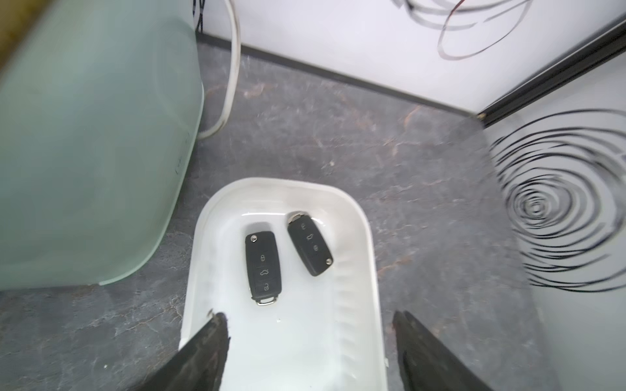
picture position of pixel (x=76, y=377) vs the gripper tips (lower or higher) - lower
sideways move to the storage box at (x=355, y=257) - right by 5.0 centimetres
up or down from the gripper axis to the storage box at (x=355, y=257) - down
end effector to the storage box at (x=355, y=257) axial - 12.6 centimetres
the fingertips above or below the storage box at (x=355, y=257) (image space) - below
